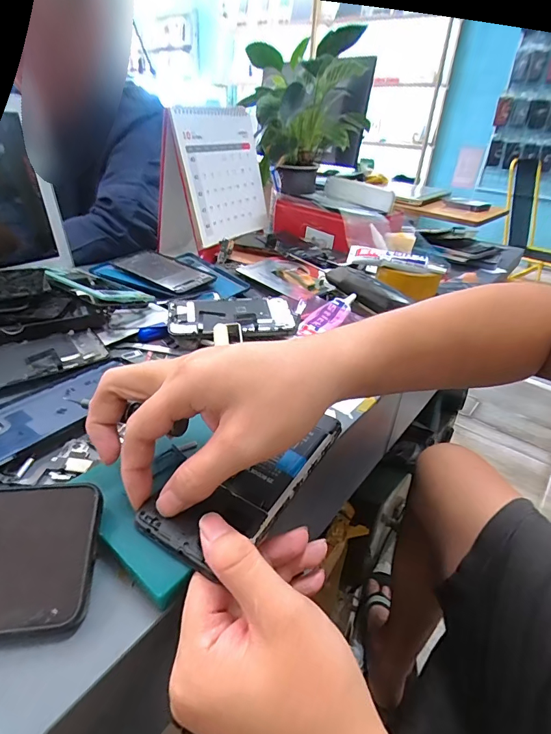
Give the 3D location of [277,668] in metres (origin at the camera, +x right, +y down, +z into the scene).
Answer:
(0.001, 0.135, 0.180)

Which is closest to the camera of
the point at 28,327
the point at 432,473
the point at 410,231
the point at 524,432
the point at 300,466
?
the point at 300,466

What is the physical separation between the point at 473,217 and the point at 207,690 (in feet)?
4.367

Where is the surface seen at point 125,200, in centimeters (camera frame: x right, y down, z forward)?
(-24.2, -27.0, 65.0)

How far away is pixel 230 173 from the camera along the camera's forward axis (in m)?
0.710

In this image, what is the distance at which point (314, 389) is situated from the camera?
8.82 inches

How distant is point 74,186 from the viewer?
2.381 ft

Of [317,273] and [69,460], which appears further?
[317,273]

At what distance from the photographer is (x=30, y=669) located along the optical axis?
19.6 centimetres

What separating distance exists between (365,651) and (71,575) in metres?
0.826

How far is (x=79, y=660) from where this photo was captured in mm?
202

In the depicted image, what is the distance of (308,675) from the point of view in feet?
0.586

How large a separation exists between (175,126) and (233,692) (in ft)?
2.167

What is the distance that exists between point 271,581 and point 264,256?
56.1 centimetres

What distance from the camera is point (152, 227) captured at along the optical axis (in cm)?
69.8

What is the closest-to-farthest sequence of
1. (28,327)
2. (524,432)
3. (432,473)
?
(28,327), (432,473), (524,432)

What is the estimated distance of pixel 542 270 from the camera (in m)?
2.335

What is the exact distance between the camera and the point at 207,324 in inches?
17.35

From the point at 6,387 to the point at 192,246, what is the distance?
1.365 ft

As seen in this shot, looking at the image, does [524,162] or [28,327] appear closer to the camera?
[28,327]

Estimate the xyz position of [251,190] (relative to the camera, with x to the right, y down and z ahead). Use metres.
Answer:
(-0.045, -0.329, 0.750)

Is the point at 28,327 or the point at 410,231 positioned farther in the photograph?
the point at 410,231

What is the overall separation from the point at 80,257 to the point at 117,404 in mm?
476
